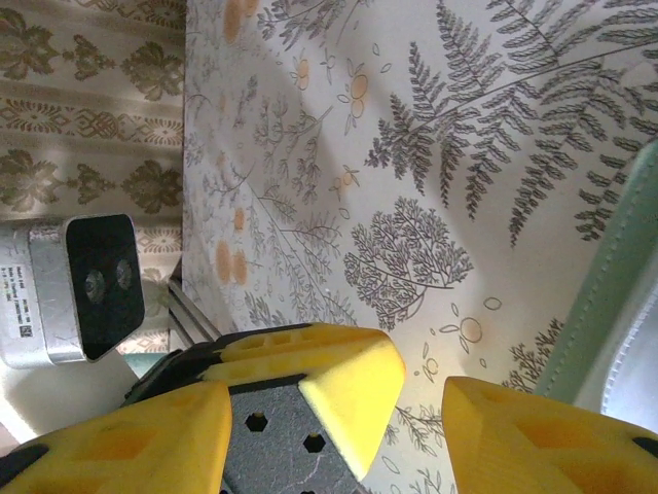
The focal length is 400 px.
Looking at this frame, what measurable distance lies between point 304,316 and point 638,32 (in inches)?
7.68

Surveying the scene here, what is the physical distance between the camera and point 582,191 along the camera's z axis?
11.1cm

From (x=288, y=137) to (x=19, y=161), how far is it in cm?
36.8

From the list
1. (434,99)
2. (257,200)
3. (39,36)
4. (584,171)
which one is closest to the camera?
(584,171)

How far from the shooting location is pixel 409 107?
16.4cm

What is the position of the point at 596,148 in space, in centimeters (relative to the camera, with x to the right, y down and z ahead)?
(7.2, -2.6, 10.7)

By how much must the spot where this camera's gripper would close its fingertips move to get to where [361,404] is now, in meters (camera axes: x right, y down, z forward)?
(0.008, 0.012, 0.026)

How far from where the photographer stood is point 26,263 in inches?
4.32

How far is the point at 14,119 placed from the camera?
428mm

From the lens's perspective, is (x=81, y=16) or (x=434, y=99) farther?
(x=81, y=16)

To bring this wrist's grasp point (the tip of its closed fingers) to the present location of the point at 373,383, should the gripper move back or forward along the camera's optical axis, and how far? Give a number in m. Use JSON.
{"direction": "forward", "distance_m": 0.032}

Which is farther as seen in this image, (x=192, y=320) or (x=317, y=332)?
(x=192, y=320)

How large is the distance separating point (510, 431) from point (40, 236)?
122mm

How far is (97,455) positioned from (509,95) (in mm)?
141

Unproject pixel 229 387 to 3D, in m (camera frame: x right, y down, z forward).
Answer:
(-0.030, 0.041, 0.116)

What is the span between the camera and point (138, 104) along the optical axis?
1.599 ft

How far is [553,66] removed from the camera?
0.12 m

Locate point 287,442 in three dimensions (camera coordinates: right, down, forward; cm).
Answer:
(-1.3, 5.5, 11.3)

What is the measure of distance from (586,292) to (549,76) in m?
0.06

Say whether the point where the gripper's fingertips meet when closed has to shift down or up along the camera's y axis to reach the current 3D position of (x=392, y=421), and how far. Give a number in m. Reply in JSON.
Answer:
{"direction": "down", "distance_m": 0.043}

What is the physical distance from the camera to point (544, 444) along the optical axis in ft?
0.24

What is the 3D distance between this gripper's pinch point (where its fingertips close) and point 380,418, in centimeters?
3.7

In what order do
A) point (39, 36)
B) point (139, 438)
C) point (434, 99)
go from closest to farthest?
point (139, 438) < point (434, 99) < point (39, 36)

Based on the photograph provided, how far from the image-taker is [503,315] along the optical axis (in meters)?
0.13

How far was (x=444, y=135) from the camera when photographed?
0.491ft

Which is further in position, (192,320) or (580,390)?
(192,320)

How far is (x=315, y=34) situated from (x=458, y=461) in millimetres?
216
